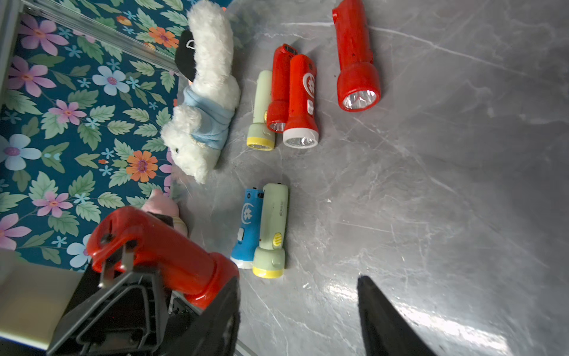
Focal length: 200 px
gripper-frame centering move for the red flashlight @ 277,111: left 26 mm and up 34 mm
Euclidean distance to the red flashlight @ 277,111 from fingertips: 233 mm
